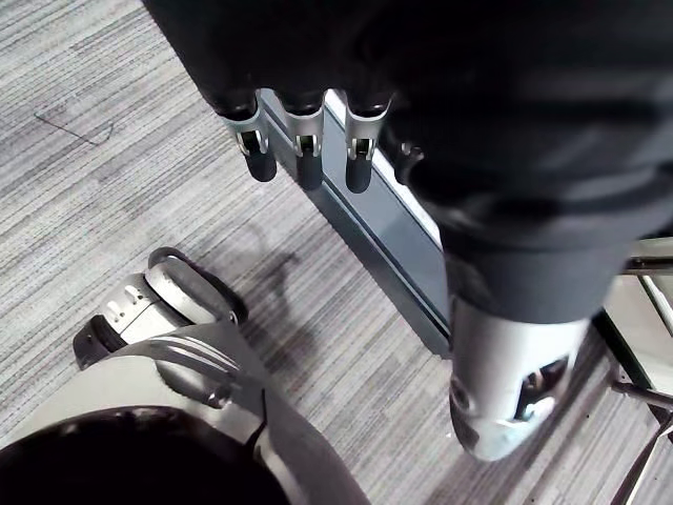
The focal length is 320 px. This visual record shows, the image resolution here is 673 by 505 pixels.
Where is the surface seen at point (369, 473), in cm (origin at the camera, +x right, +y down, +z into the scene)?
(4.6, 40.9, 61.5)

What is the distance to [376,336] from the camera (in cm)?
64.0

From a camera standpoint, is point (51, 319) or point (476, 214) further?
point (51, 319)

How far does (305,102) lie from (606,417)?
105.9 centimetres

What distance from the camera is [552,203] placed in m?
0.06

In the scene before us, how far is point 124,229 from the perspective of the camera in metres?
0.52

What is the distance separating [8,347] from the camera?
466 mm

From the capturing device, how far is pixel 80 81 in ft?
1.71

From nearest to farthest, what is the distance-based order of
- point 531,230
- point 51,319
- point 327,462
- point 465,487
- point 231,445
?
1. point 531,230
2. point 231,445
3. point 327,462
4. point 51,319
5. point 465,487

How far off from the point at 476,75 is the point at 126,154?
635mm

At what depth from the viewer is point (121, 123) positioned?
53.3 centimetres

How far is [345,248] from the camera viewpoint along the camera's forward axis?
633mm

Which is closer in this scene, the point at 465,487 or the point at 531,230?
the point at 531,230

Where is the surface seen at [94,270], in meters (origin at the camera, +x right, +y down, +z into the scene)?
(-0.399, 0.015, 0.506)

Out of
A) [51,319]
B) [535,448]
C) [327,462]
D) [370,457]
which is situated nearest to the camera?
[327,462]

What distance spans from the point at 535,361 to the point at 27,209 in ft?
2.23

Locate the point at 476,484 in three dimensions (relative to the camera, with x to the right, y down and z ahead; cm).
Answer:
(28.0, 47.5, 68.0)

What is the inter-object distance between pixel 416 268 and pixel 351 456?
0.38 meters

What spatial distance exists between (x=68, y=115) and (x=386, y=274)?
581mm

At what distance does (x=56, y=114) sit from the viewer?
50.7cm

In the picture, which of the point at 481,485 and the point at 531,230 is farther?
the point at 481,485

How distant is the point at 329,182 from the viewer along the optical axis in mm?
489

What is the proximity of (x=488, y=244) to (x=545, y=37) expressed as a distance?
1.47 inches
